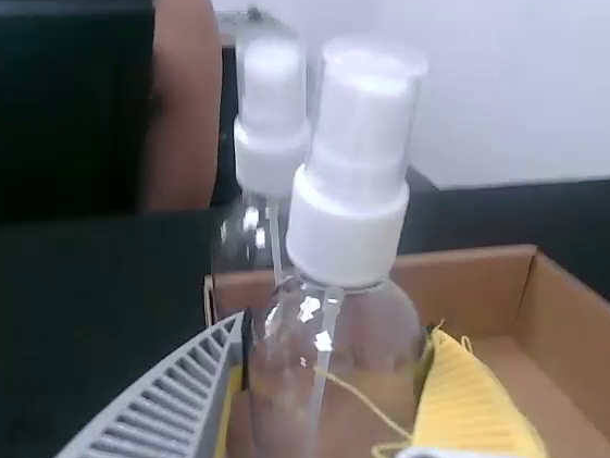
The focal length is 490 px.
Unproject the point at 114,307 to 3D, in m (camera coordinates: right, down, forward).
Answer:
(-0.108, 0.044, 0.280)

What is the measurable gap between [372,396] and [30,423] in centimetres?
17.4

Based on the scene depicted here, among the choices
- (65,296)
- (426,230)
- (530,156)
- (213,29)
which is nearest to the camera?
(65,296)

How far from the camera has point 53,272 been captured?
1.005 feet

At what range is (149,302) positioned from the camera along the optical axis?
28.4cm

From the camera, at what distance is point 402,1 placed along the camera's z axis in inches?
45.15

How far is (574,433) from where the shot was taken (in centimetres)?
21.7

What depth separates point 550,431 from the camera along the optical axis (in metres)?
0.22

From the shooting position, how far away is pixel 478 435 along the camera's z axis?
0.09 meters

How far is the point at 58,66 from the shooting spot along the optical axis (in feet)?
1.42

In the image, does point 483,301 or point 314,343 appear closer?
point 314,343

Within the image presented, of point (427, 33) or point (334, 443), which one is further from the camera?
point (427, 33)

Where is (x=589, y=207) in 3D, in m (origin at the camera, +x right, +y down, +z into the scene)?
(0.247, -0.019, 0.430)

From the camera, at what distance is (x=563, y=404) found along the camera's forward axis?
0.758 feet

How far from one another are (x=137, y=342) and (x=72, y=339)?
3.3 centimetres

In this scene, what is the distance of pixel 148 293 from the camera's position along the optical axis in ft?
0.96

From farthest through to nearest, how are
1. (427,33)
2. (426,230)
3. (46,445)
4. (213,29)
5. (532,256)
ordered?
(427,33) > (213,29) > (426,230) > (532,256) > (46,445)

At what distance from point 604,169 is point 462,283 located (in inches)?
25.10

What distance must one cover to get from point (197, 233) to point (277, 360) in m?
0.26

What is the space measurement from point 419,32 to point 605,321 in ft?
3.39

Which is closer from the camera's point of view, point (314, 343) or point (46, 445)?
point (314, 343)

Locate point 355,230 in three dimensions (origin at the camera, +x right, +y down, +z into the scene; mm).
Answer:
(10, 0, 94)

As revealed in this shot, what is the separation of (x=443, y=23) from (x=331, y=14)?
477 millimetres
